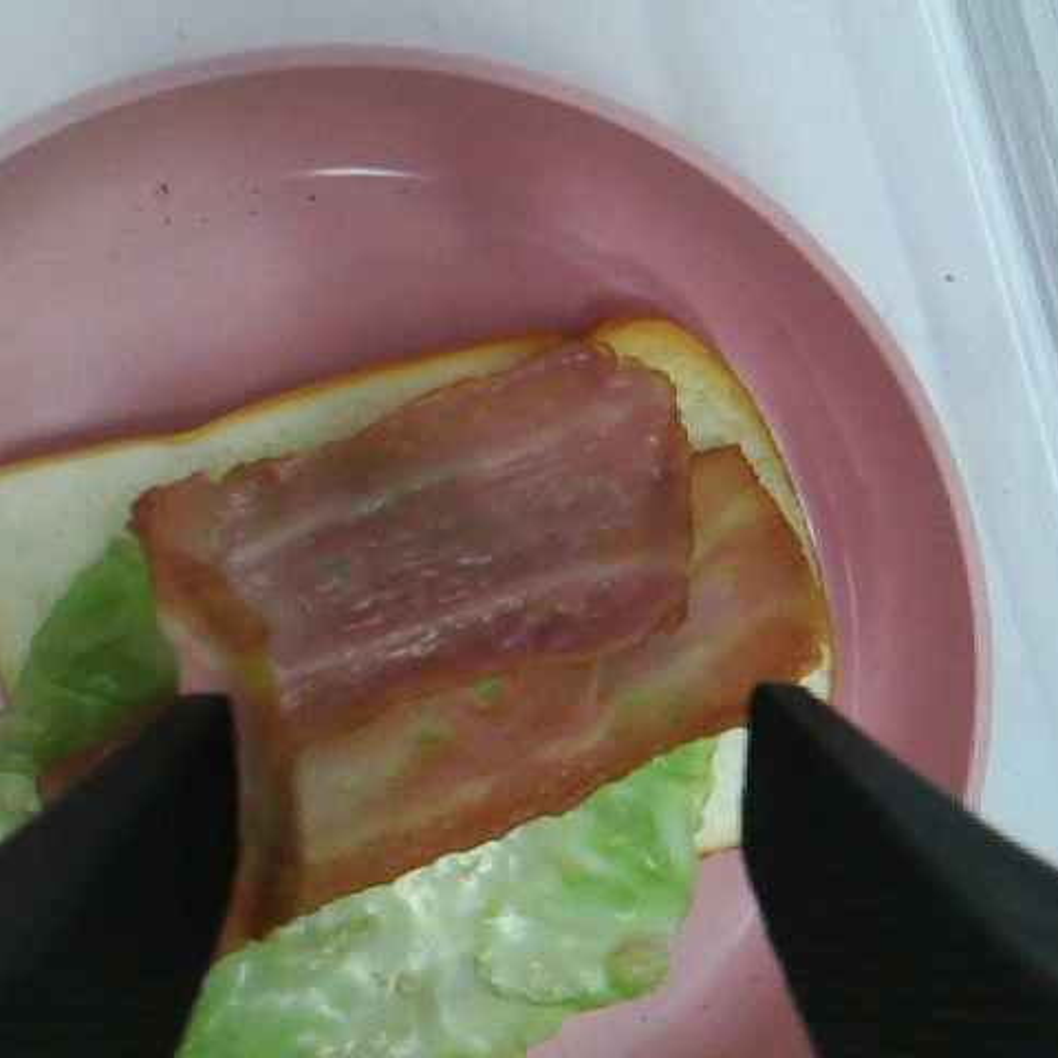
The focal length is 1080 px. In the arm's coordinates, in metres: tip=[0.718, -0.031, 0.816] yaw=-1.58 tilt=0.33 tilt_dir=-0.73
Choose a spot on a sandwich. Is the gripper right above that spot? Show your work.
Sandwich: pixel (488, 585)
Going straight down, the gripper lands at: (412, 650)
Error right in the image ≈ 0.012 m
Error up in the image ≈ 0.010 m
Image right, in the arm's axes = (cos(yaw), sin(yaw)) = (cos(-1.58), sin(-1.58)) = (-0.009, -1.000)
Image up, in the arm's axes = (-sin(yaw), cos(yaw)) = (1.000, -0.009)
Move = error right · image right + error up · image up = 0.012 · (-0.009, -1.000) + 0.010 · (1.000, -0.009) = (0.010, -0.012) m
New position = tip + move = (0.718, -0.031) + (0.010, -0.012) = (0.728, -0.043) m
Distance to move = √(0.010² + (-0.012)²) = 0.016 m
Lined up (within 0.02 m)? 0.016 < 0.02, so yes
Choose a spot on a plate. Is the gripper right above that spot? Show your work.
Plate: pixel (206, 236)
Going straight down, the gripper lands at: (412, 650)
Error right in the image ≈ -0.030 m
Error up in the image ≈ 0.064 m
Image right, in the arm's axes = (cos(yaw), sin(yaw)) = (cos(-1.58), sin(-1.58)) = (-0.009, -1.000)
Image up, in the arm's axes = (-sin(yaw), cos(yaw)) = (1.000, -0.009)
Move = error right · image right + error up · image up = -0.030 · (-0.009, -1.000) + 0.064 · (1.000, -0.009) = (0.064, 0.029) m
New position = tip + move = (0.718, -0.031) + (0.064, 0.029) = (0.782, -0.002) m
Distance to move = √(0.064² + 0.029²) = 0.070 m
Lined up (within 0.02 m)? 0.070 ≥ 0.02, so no
